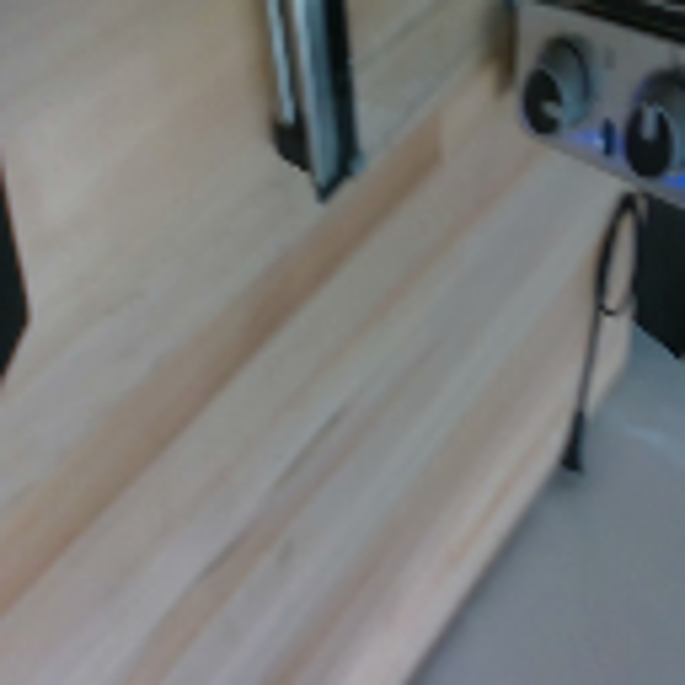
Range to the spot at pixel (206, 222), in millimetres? About 313 millimetres.
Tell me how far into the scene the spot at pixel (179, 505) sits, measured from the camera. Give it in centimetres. About 35.2 centimetres.
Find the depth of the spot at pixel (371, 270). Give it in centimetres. About 40.9 centimetres.
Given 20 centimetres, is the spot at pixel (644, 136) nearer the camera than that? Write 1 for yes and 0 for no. 0
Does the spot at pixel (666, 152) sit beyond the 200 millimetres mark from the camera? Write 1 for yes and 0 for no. 1
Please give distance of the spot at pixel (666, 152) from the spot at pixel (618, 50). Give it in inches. About 2.0 inches.
